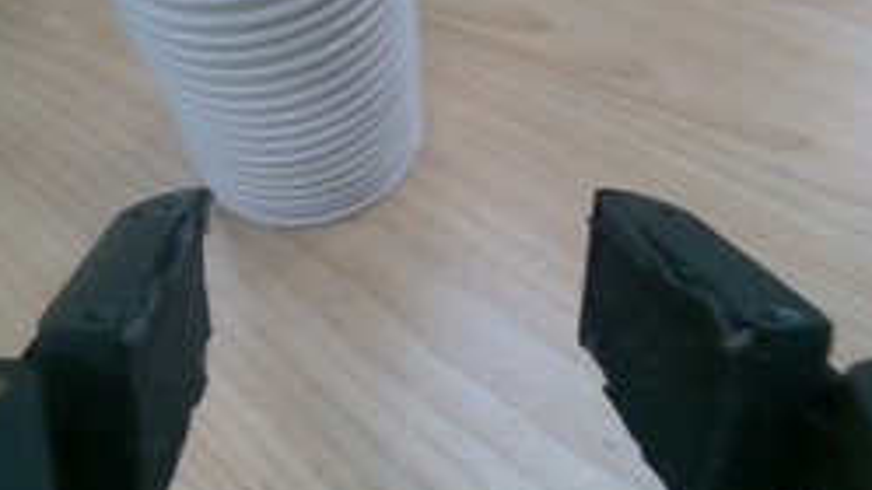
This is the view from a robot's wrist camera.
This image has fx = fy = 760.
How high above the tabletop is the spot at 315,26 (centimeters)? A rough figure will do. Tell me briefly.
Its height is 7 cm.
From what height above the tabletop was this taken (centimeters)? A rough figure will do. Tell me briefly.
The camera is at 19 cm.
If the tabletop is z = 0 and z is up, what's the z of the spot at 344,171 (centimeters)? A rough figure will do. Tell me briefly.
Its height is 2 cm.
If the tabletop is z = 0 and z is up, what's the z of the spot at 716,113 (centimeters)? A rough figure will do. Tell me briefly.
Its height is 0 cm.
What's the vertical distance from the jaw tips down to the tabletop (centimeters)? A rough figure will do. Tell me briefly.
I'd estimate 9 cm.
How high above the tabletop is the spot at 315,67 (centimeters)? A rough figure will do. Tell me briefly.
Its height is 6 cm.
